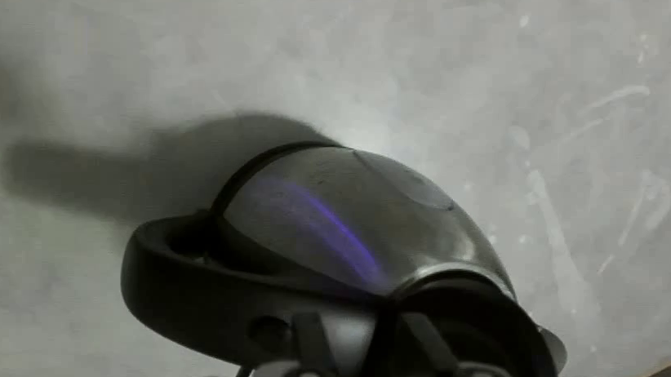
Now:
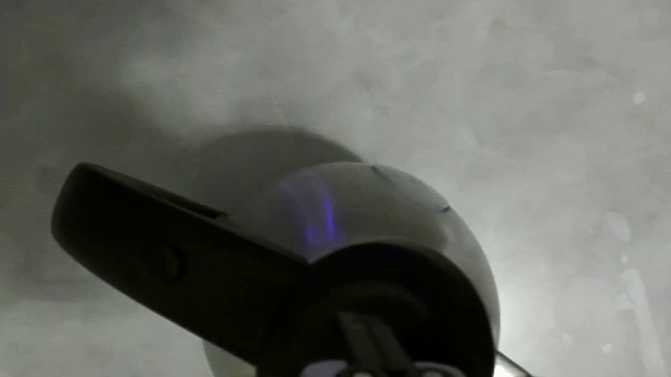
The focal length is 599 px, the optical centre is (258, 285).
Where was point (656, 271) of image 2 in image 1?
[552, 167]
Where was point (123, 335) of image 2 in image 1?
[115, 338]
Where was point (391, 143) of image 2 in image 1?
[325, 103]
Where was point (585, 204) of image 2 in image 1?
[493, 123]
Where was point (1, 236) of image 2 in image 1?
out of view
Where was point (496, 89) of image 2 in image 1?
[408, 34]
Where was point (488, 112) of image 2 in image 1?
[404, 57]
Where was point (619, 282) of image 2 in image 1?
[526, 183]
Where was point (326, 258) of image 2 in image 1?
[397, 291]
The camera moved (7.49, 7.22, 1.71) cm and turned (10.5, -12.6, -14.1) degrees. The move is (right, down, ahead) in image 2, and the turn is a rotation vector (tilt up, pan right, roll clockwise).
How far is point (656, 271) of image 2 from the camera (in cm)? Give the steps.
In image 1: (552, 167)
Lens distortion: small
Corrected for the turn = (552, 167) rotated by (-10.5, 12.6, 14.1) degrees = (744, 371)
Disparity in y = 371 - 271 = 100 px
Pixels from centre = 371 - 285 = 86 px
Depth = (focal length × move down - pixels from centre × move ahead) / disparity = (599 × 7.22 - 86 × 1.71) / 100 = (4324.78 - 147.06) / 100 = 4177.72 / 100 = 41.8 cm
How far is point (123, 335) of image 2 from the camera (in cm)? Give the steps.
In image 1: (115, 338)
Lens distortion: small
Corrected for the turn = (115, 338) rotated by (-10.5, 12.6, 14.1) degrees = (224, 427)
Disparity in x = 224 - 123 = 101 px
Pixels from centre = 224 - 258 = -34 px
Depth = (focal length × move right - pixels from centre × move ahead) / disparity = (599 × 7.49 - (-34) × 1.71) / 101 = (4486.51 - (-58.14)) / 101 = 4544.65 / 101 = 45.0 cm
